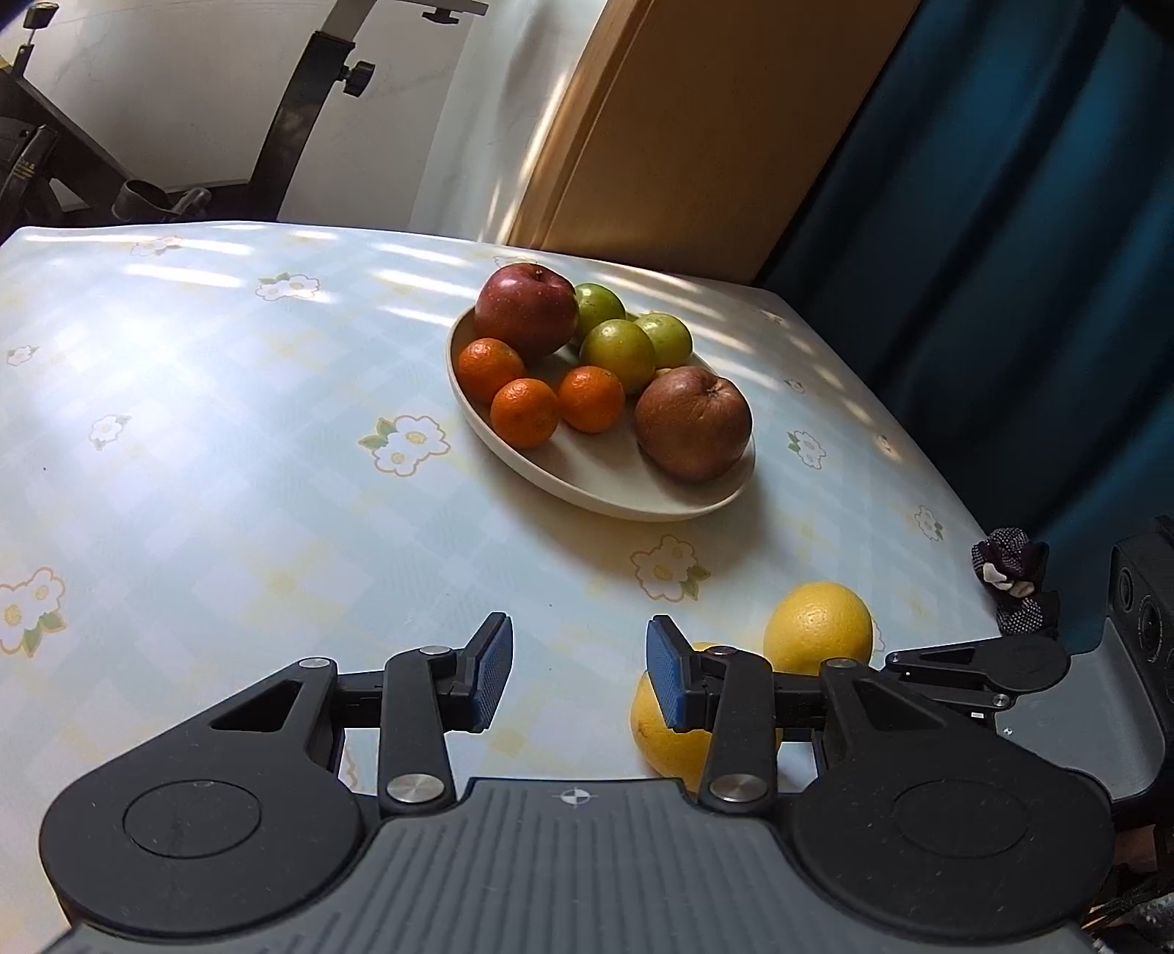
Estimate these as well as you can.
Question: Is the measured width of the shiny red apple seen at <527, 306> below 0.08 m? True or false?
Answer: true

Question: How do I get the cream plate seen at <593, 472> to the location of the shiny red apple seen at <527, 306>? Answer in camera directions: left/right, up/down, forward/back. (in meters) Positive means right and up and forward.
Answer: (-0.036, 0.092, -0.007)

